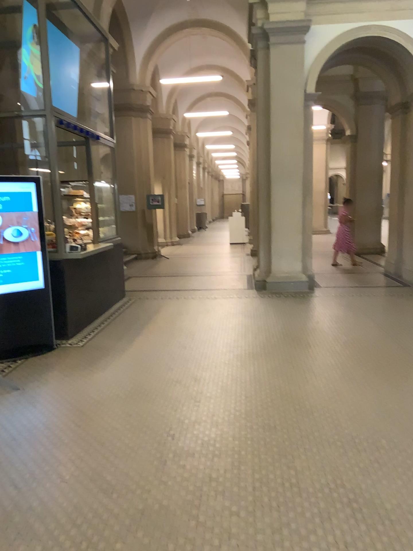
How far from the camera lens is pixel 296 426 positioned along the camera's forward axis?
3.05m

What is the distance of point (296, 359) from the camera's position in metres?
4.32

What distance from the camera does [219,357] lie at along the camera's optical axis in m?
4.47

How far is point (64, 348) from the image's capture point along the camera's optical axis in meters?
4.90

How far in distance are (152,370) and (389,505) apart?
7.86 ft

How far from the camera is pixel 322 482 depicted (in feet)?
8.00

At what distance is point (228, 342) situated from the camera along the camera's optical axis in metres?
4.91

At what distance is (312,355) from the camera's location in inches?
174

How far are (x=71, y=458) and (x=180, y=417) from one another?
799mm

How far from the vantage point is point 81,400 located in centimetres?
356

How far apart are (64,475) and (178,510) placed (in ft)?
2.40

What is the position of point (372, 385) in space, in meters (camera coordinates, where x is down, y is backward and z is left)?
(0.89, -3.68, -1.32)

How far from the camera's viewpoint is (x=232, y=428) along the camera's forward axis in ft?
10.0

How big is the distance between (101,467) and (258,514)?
3.16 ft

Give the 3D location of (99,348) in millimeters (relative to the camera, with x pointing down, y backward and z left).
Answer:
(789, -4840, 1144)

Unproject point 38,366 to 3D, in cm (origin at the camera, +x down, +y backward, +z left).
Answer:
(88, -439, 161)

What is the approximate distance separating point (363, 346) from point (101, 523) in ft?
10.5
